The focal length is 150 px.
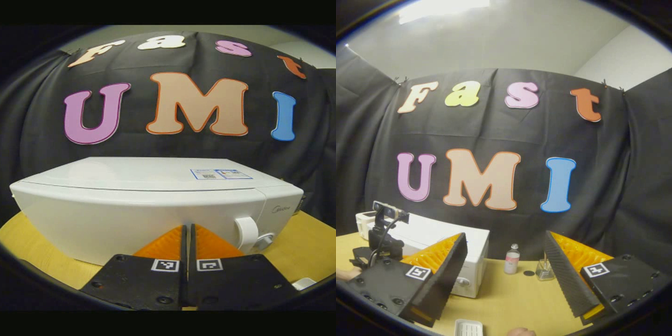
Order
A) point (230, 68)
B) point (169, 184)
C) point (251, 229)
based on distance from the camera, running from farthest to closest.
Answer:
point (230, 68) → point (169, 184) → point (251, 229)

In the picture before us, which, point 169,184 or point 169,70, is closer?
point 169,184

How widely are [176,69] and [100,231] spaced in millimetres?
562

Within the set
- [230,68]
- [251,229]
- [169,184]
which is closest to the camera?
[251,229]

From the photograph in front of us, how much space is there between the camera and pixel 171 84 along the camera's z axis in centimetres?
44.0

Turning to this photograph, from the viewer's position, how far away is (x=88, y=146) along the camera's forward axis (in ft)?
1.65

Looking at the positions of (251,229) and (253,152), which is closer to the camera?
(251,229)

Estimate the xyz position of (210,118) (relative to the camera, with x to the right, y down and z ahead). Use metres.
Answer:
(0.143, -0.194, 0.473)

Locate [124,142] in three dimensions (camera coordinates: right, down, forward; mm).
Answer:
(-153, -101, 496)

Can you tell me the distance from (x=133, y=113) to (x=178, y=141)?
0.622ft

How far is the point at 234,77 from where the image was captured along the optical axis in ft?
1.41

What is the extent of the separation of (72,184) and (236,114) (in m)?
0.53

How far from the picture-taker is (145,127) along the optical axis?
18.94 inches

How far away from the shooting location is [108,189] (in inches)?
6.22

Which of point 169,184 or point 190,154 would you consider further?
point 190,154

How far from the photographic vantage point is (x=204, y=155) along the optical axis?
20.12 inches

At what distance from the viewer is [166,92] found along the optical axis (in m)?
0.45

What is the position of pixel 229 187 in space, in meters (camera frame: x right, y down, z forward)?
(0.074, 0.027, 0.168)

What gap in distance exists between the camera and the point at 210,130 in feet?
1.59

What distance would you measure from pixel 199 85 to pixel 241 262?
0.55m

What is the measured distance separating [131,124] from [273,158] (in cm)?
58.3

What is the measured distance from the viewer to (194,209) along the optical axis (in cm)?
13.4

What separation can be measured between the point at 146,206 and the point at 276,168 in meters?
0.63
